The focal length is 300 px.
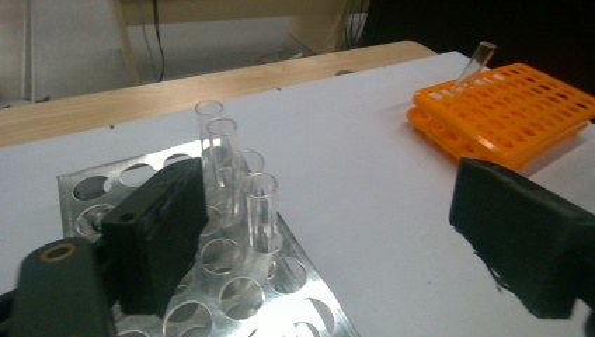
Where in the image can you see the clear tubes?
[242, 190]

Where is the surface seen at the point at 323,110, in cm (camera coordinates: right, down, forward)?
(3.4, -7.1, 37.8)

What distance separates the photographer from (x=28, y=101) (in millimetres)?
1361

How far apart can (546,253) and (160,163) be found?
18.1 centimetres

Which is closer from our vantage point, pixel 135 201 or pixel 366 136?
pixel 135 201

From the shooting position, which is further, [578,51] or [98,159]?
[578,51]

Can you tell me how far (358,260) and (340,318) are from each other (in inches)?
4.20

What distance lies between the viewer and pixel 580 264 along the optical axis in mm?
61

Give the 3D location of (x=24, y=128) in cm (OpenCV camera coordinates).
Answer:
(-28.4, -4.1, 31.5)

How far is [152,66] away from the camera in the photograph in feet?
5.01

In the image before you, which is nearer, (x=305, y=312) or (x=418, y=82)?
(x=305, y=312)

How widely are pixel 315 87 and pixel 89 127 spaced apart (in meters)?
0.27

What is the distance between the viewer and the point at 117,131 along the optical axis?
0.992 ft

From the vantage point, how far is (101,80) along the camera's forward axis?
155.0 cm

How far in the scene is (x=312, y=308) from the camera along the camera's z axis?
136mm

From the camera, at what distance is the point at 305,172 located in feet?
0.97

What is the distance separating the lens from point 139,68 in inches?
59.81

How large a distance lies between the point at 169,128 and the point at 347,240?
0.21m
